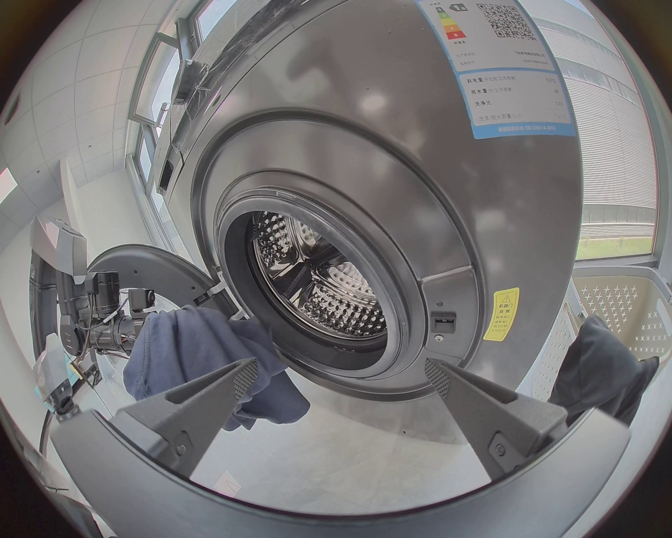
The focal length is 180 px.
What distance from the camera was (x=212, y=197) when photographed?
0.704ft

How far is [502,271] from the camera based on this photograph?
0.304ft

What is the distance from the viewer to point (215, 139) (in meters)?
0.15

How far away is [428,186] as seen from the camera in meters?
0.10

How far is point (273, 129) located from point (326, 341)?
1.210ft

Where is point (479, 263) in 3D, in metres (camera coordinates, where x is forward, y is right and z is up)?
(0.101, 0.094, 0.003)

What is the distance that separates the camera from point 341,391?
0.33 meters

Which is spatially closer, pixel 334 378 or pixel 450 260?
pixel 450 260

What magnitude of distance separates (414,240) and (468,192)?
0.160 feet

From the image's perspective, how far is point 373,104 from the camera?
0.267 ft

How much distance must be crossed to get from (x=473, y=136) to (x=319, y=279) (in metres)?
0.57

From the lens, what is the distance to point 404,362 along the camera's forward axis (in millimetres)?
199

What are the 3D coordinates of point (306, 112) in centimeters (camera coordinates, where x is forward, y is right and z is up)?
(10.1, -2.0, 10.8)

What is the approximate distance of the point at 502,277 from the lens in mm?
94

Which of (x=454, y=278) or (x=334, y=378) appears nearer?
(x=454, y=278)

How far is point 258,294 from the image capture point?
1.196ft

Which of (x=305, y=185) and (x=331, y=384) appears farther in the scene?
(x=331, y=384)

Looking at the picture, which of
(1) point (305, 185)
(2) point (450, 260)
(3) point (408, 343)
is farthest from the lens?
(3) point (408, 343)

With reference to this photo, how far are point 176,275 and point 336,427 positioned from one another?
1.927 ft

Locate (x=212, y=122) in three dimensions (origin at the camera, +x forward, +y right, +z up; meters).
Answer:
(0.133, -0.128, 0.152)

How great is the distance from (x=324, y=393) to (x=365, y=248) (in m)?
0.42

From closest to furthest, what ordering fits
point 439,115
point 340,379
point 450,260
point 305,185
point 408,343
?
point 439,115, point 450,260, point 305,185, point 408,343, point 340,379

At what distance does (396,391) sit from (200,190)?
1.413 ft
